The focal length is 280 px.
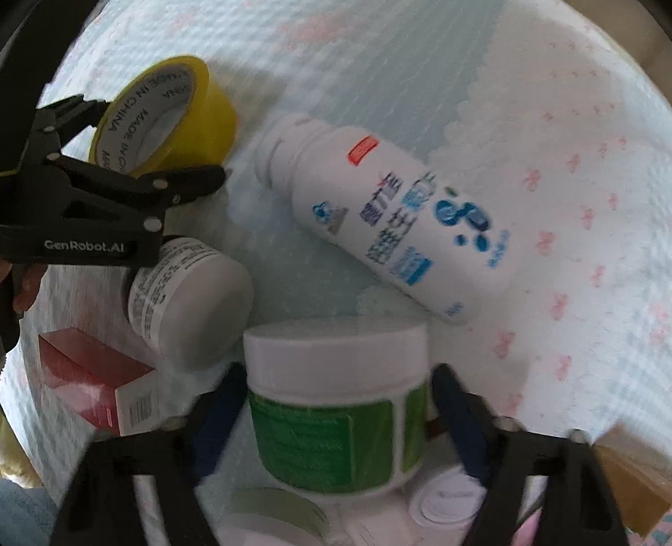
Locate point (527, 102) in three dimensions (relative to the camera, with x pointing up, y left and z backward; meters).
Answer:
(0.114, -0.122, -0.120)

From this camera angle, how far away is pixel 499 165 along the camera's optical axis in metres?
0.119

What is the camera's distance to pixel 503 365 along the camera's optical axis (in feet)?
0.367

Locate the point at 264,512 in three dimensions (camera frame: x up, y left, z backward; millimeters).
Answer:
(-129, 40, -104)

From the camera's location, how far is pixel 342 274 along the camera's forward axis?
12.3 centimetres

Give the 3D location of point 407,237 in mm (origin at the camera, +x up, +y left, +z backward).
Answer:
(12, -24, -90)

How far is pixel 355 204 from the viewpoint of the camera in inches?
3.69

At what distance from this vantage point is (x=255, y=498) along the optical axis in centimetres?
11.4

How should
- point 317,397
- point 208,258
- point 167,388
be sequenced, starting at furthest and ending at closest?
point 167,388
point 208,258
point 317,397

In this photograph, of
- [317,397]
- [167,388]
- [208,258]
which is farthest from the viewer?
[167,388]

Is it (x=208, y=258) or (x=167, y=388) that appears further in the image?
(x=167, y=388)

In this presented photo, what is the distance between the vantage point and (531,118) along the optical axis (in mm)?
119

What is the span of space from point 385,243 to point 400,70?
0.385 feet

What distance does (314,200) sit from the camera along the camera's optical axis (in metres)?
0.100

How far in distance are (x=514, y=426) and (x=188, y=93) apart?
0.243 metres

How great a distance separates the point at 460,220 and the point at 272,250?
0.273ft

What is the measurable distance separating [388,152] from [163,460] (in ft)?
0.410

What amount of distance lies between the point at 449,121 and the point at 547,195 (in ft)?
0.225

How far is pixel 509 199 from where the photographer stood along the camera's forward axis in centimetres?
11.8

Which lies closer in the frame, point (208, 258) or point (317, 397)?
point (317, 397)

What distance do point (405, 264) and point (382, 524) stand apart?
0.484 feet

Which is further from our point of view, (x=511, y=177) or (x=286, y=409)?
(x=511, y=177)

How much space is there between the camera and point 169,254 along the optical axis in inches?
3.98
